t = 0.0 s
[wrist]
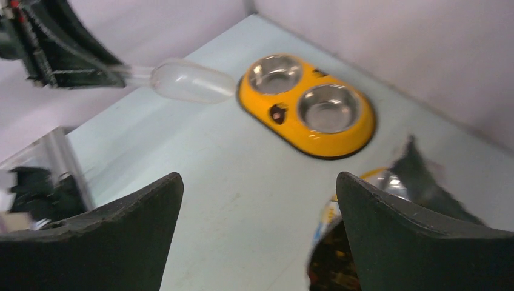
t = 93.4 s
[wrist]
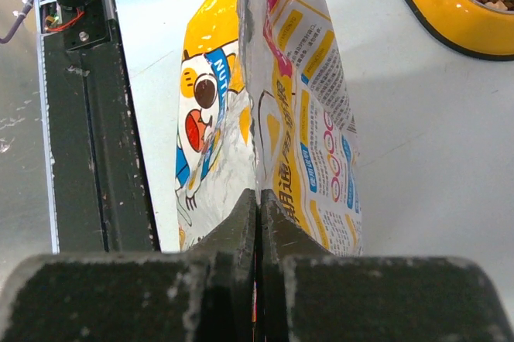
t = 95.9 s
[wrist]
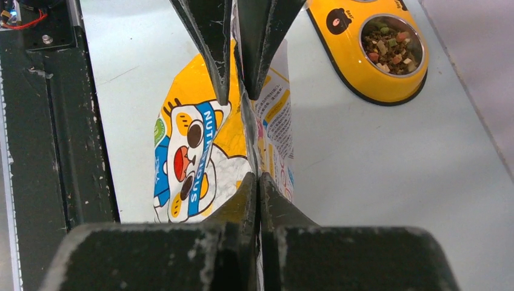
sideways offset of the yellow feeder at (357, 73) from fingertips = right 185 millimeters
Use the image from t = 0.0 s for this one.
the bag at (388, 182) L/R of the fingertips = right
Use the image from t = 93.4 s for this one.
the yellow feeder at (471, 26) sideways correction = right 276 millimeters
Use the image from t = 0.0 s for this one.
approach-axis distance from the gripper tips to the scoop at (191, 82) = 225 millimeters
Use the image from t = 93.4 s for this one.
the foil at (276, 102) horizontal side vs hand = right
